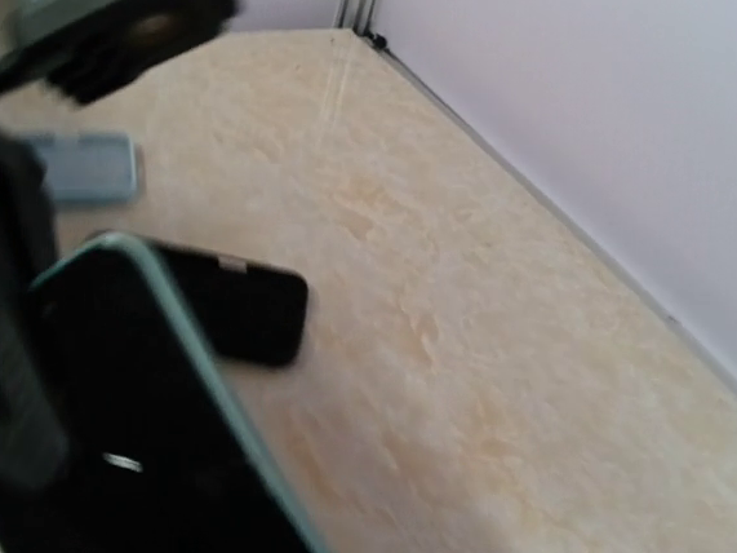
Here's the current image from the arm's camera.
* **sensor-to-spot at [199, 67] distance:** 640 mm
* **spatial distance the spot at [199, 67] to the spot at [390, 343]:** 377 mm
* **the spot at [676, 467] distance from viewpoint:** 410 mm
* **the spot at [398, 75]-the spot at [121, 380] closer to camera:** the spot at [121, 380]
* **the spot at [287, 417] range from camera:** 375 mm
